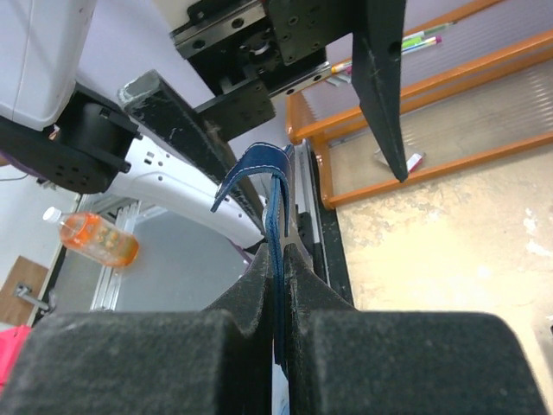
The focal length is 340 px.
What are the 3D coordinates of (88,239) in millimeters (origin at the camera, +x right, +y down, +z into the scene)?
(-415, 58, 722)

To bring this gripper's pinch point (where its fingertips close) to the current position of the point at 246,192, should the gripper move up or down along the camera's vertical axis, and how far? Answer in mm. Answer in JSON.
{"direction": "up", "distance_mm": 27}

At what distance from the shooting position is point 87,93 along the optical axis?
0.34m

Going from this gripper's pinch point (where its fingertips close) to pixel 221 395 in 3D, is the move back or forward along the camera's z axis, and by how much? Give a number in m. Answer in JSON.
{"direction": "back", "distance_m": 0.114}

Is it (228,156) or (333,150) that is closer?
(228,156)

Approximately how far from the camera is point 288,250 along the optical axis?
13.1 cm

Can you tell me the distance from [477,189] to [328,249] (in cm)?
24.7

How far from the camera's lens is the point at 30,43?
24.0 centimetres

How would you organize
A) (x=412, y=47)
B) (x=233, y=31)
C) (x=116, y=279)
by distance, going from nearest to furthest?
(x=233, y=31)
(x=412, y=47)
(x=116, y=279)

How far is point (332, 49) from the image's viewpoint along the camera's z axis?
0.58 m

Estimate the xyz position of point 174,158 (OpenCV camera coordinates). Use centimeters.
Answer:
(-12.8, -6.3, 40.2)

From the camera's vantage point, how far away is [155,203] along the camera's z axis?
406 millimetres

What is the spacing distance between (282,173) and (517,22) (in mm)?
574

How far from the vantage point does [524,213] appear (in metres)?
0.46

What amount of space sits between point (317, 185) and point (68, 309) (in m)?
2.34

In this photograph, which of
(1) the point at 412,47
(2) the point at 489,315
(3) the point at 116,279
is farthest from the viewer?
(3) the point at 116,279

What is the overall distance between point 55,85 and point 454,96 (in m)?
0.61

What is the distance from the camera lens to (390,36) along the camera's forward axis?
15.8cm

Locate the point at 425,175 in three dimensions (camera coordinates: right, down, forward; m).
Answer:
(0.230, -0.058, 0.541)

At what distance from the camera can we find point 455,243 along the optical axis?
48.2 centimetres

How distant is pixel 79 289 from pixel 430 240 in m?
2.52

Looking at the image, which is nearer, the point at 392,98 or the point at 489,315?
the point at 489,315

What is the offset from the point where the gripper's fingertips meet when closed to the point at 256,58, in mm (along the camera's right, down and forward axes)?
(-13, -101, 38)

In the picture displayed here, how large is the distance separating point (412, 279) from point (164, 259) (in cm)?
53.5

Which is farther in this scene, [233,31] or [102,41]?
[102,41]

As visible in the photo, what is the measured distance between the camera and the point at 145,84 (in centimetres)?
14.3

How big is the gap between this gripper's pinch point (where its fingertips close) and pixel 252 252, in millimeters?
338
